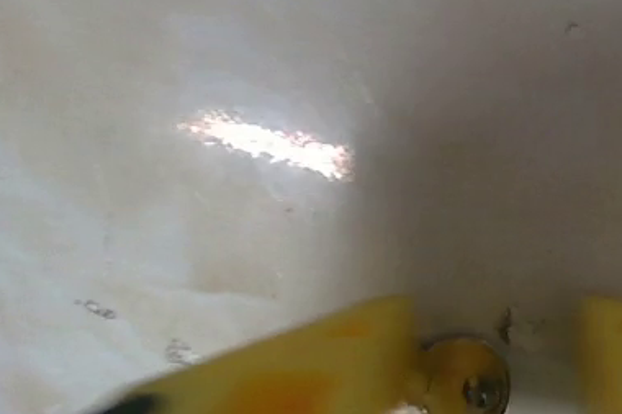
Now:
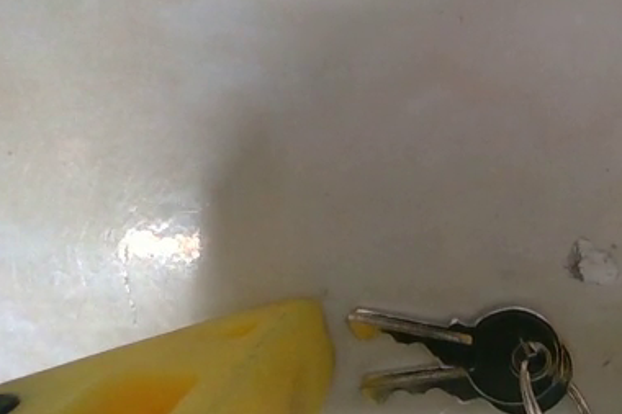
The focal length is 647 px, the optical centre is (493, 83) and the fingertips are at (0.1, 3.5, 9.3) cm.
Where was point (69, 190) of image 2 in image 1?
[72, 153]
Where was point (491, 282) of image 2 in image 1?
[426, 324]
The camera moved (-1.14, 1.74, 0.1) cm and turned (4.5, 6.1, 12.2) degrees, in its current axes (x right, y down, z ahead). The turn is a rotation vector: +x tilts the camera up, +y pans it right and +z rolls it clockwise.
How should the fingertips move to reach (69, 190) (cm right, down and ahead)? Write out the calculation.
In image 1: (72, 153)
Lens distortion: small
With the camera's turn undone = (72, 153) rotated by (-4.5, -6.1, -12.2) degrees = (-9, 317)
Parallax in y = 317 − 190 = 127 px
Pixels from centre = 317 − 83 = 234 px
Depth = (focal length × move down − pixels from centre × move ahead) ÷ parallax = (647 × 1.74 − 234 × 0.1) ÷ 127 = (1125.78 − 23.4) ÷ 127 = 1102.38 ÷ 127 = 8.7 cm
Right of the camera = (x − centre x) × depth ÷ focal length = (69 − 493) × 8.7 ÷ 647 = -5.7 cm
Down from the camera = (y − centre y) × depth ÷ focal length = (190 − 83) × 8.7 ÷ 647 = 1.4 cm
From the fingertips = (right, down, depth) − fingertips = (-5.7, 1.4, 8.7) − (0.1, 3.5, 9.3) = (-5.8, -2.1, -0.6) cm
Between the fingers? no
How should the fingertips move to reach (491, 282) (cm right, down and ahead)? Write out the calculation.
In image 1: (426, 324)
Lens distortion: small
With the camera's turn undone = (426, 324) rotated by (-4.5, -6.1, -12.2) degrees = (413, 404)
Parallax in y = 404 − 282 = 122 px
Pixels from centre = 404 − 83 = 321 px
Depth = (focal length × move down − pixels from centre × move ahead) ÷ parallax = (647 × 1.74 − 321 × 0.1) ÷ 122 = (1125.78 − 32.1) ÷ 122 = 1093.68 ÷ 122 = 9.0 cm
Right of the camera = (x − centre x) × depth ÷ focal length = (491 − 493) × 9.0 ÷ 647 = 0.0 cm
Down from the camera = (y − centre y) × depth ÷ focal length = (282 − 83) × 9.0 ÷ 647 = 2.8 cm
From the fingertips = (right, down, depth) − fingertips = (0.0, 2.8, 9.0) − (0.1, 3.5, 9.3) = (-0.1, -0.7, -0.3) cm
Between the fingers? yes
